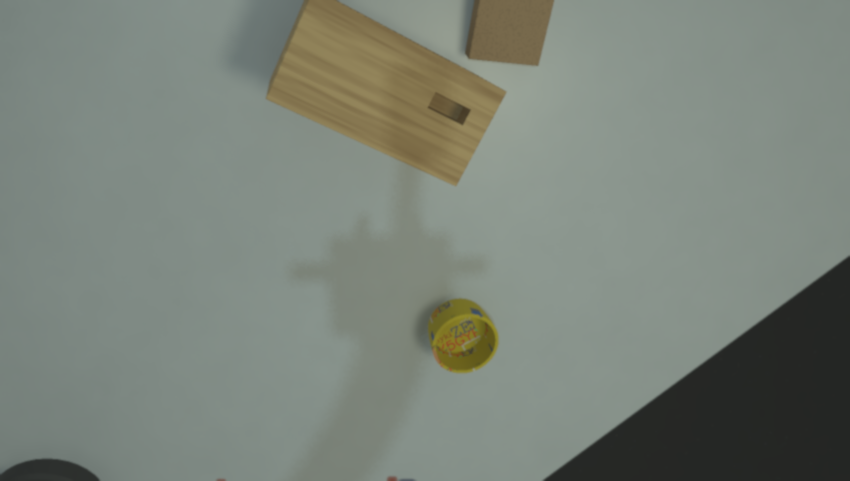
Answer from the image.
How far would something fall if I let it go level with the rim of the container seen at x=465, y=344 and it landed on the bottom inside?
About 25 millimetres.
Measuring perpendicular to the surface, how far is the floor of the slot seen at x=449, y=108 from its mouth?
About 17 millimetres.
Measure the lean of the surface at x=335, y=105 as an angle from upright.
About 90°.
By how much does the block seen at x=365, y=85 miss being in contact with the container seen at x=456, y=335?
About 119 millimetres.
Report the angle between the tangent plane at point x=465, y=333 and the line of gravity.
About 90°.
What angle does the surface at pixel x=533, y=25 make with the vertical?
About 79°.
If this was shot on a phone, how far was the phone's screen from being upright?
About 65°.
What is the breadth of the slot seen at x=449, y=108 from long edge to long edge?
About 11 millimetres.
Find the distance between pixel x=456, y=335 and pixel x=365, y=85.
About 239 millimetres.
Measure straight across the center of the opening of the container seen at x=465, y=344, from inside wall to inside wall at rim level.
About 48 millimetres.
